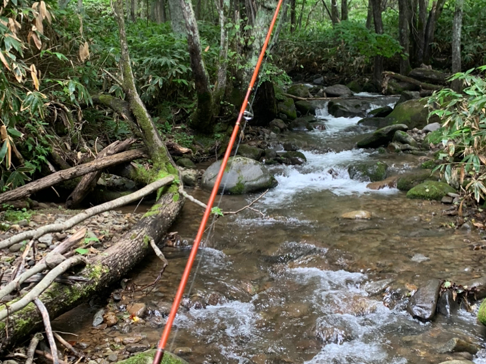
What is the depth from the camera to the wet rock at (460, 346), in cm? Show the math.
Edges: (438, 347), (478, 349)
Actual size parallel to the image plane ≈ 32.3 cm
Size in the image = √((478 - 438)² + (349 - 347)²) = 40 px
Focal length ≈ 450 px
Distance from the camera = focal length × actual size / size in the image = 450 × 32.3 / 40 = 363.4 cm
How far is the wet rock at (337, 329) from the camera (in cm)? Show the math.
Edges: (315, 331), (355, 331)
Actual size parallel to the image plane ≈ 35.9 cm
Size in the image = 355 - 315 = 40 px
Distance from the camera = focal length × actual size / size in the image = 450 × 35.9 / 40 = 403.9 cm
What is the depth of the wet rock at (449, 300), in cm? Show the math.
Edges: (448, 287), (448, 316)
Actual size parallel to the image plane ≈ 27.5 cm
Size in the image = 316 - 287 = 29 px
Distance from the camera = focal length × actual size / size in the image = 450 × 27.5 / 29 = 426.7 cm
